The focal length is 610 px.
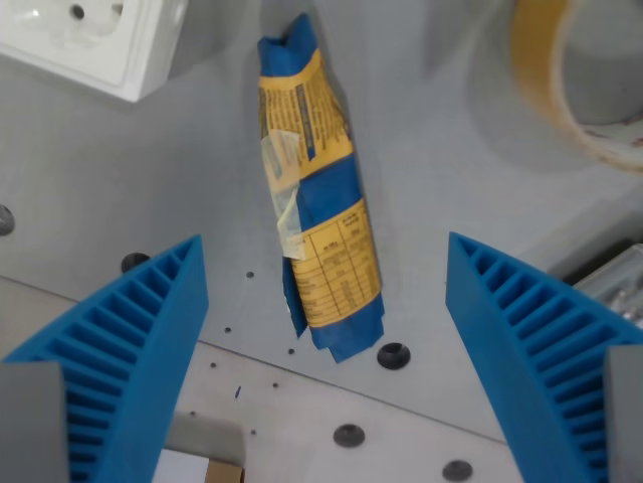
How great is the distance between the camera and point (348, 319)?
28.4 cm

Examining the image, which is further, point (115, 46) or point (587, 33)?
point (587, 33)

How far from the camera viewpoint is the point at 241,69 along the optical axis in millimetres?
262

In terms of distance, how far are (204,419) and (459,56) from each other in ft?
0.771

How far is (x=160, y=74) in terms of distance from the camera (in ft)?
0.810

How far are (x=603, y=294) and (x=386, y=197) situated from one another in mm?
112

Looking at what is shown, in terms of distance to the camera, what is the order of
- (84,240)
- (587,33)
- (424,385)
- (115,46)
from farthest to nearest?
(424,385)
(84,240)
(587,33)
(115,46)

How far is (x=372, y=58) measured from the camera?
10.25 inches

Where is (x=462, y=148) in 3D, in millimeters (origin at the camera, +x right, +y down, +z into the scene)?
(63, -45, 278)

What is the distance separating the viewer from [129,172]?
283 millimetres

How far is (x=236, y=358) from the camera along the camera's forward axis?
32.9 cm

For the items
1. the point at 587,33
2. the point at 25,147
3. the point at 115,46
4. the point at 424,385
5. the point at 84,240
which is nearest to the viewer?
the point at 115,46

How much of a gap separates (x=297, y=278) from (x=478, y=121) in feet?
0.352

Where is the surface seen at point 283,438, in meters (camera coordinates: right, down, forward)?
(-0.024, 0.110, 0.353)

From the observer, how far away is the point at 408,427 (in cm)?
35.0

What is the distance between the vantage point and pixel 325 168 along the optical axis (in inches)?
10.25

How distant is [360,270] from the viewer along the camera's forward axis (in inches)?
10.98

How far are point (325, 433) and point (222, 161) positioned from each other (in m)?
0.170

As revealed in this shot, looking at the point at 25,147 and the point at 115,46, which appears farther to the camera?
the point at 25,147

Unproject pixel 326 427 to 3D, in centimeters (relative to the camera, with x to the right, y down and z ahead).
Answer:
(0.1, 10.3, 35.0)

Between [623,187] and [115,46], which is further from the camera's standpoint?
[623,187]

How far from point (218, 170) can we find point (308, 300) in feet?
0.241

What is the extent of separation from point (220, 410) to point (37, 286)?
11.7 centimetres
